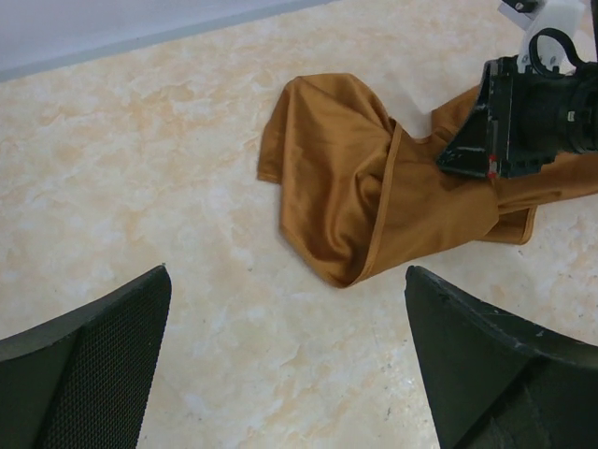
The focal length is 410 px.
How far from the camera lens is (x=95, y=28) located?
1.502ft

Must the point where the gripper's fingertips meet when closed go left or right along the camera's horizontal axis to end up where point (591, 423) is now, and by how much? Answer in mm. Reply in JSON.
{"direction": "right", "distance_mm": 47}

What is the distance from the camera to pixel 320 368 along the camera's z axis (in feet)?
1.18

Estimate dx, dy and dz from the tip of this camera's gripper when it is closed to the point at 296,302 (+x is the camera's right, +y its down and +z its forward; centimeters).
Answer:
(0.2, 5.4, 23.1)

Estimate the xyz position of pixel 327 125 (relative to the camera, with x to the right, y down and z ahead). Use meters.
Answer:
(0.031, -0.107, 0.439)

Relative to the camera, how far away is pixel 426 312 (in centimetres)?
12.7

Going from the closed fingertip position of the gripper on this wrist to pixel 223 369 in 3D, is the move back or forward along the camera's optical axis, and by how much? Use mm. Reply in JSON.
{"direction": "forward", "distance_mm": 199}

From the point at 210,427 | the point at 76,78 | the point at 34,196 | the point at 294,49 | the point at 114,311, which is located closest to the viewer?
the point at 114,311

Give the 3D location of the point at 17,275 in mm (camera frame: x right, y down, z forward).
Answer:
(-255, 46, 355)

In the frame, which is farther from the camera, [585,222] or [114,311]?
[585,222]

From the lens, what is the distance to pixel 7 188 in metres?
0.39

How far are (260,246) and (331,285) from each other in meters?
0.08

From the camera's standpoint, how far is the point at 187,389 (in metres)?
0.34

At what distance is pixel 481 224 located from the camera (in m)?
0.41

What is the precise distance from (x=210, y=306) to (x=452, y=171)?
0.907 feet

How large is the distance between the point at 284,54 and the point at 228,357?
0.36 meters

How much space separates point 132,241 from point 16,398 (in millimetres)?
339

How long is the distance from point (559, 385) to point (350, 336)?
1.045 ft

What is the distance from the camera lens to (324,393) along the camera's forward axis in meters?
0.35

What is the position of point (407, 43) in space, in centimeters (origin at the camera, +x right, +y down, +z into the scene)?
(14.4, -23.9, 53.6)

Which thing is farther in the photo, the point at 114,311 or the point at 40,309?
the point at 40,309

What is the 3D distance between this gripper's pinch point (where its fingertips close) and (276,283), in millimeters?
239

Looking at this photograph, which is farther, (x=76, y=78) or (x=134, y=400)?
(x=76, y=78)

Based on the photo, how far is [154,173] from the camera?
1.356 feet

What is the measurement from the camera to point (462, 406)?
10.2 centimetres

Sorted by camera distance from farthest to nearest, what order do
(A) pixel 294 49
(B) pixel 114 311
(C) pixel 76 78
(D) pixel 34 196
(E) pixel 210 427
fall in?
(A) pixel 294 49 > (C) pixel 76 78 > (D) pixel 34 196 > (E) pixel 210 427 > (B) pixel 114 311

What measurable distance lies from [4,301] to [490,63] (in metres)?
0.47
